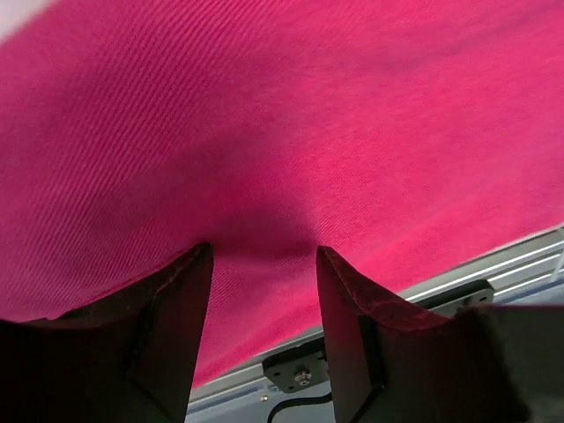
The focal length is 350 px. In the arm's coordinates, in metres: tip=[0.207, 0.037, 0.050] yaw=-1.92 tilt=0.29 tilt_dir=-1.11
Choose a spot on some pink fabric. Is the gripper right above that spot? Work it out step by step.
Pink fabric: pixel (291, 115)
Spot straight below the gripper: (260, 243)
Error right in the picture ≈ 0.013 m
Error up in the picture ≈ 0.058 m
Picture right, in the arm's axes = (cos(yaw), sin(yaw)) = (cos(-1.92), sin(-1.92)) = (-0.342, -0.940)
Picture up, in the arm's axes = (-sin(yaw), cos(yaw)) = (0.940, -0.342)
Move = error right * picture right + error up * picture up = 0.013 * (-0.342, -0.940) + 0.058 * (0.940, -0.342) = (0.050, -0.032) m
Goal = tip + move = (0.207, 0.037) + (0.050, -0.032) = (0.257, 0.005) m
Length of the move = sqrt(0.050^2 + (-0.032)^2) = 0.059 m
Lined up (within 0.02 m)? 0.059 >= 0.02, so no
